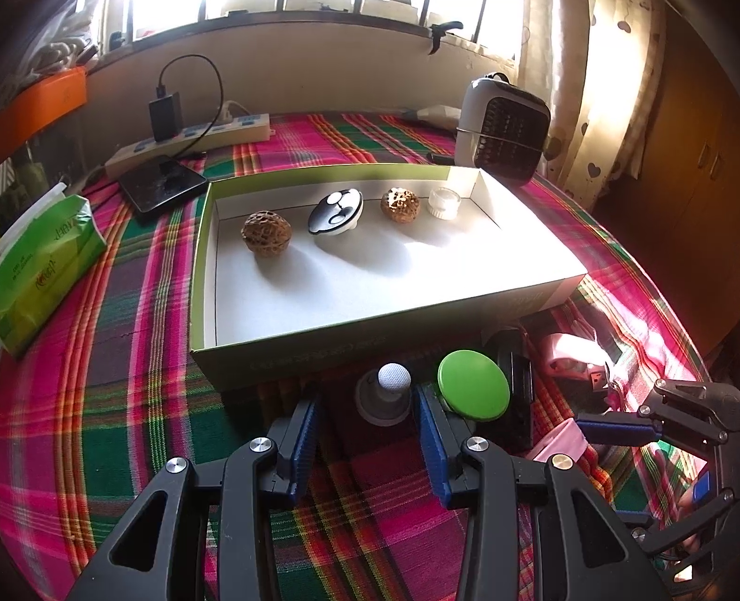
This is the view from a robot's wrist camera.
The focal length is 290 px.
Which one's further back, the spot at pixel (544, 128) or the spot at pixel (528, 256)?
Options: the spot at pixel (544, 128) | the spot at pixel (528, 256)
the spot at pixel (544, 128)
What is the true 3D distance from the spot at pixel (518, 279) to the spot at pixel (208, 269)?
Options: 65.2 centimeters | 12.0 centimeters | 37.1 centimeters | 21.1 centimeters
21.1 centimeters
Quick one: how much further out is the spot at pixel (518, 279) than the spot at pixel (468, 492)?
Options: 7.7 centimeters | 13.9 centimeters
13.9 centimeters
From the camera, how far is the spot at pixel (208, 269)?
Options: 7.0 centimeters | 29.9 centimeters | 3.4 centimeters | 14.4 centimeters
14.4 centimeters
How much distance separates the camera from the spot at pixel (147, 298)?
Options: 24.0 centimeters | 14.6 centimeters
14.6 centimeters
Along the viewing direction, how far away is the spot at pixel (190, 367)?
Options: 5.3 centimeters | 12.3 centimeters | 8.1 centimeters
12.3 centimeters
